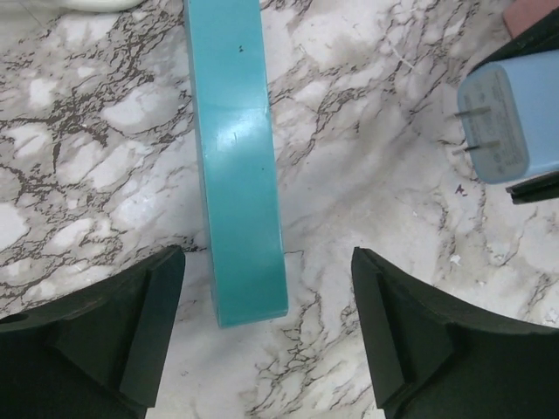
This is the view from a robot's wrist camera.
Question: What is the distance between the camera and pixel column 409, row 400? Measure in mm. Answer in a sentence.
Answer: The distance between the lens and pixel column 409, row 400 is 85 mm.

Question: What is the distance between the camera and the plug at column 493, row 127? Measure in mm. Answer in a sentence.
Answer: The distance between the lens and the plug at column 493, row 127 is 120 mm.

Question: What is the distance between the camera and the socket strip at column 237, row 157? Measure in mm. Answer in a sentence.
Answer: The distance between the lens and the socket strip at column 237, row 157 is 144 mm.

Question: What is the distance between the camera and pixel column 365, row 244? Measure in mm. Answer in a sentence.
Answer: The distance between the lens and pixel column 365, row 244 is 212 mm.

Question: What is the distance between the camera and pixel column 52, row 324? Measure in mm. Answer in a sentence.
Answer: The distance between the lens and pixel column 52, row 324 is 66 mm.

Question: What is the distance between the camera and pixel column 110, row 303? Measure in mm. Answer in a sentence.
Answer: The distance between the lens and pixel column 110, row 303 is 86 mm.

